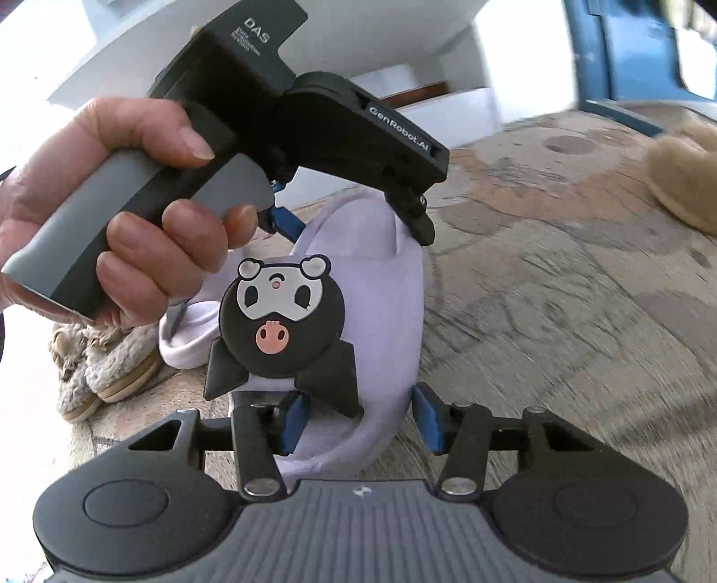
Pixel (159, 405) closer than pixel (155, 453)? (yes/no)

No

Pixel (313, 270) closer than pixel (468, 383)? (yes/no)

Yes

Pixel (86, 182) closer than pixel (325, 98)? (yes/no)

Yes

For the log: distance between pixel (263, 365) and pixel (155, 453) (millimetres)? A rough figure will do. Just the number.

62

